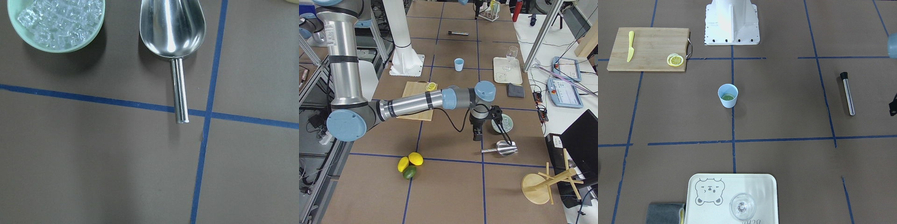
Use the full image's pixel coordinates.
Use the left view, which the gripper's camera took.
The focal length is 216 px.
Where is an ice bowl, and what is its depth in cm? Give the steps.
Position in the image: (56, 23)
Edges: (12, 26), (101, 26)
Apparent size = 101 - 12 = 89 px
Actual size ~ 12.3 cm
Distance from the camera = focal length * actual size / apparent size = 216 * 12.3 / 89 = 29.9 cm
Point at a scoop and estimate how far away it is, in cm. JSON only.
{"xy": [173, 32], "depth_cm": 33.4}
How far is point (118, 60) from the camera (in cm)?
35.8
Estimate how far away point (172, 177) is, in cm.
36.6
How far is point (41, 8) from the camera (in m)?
0.32
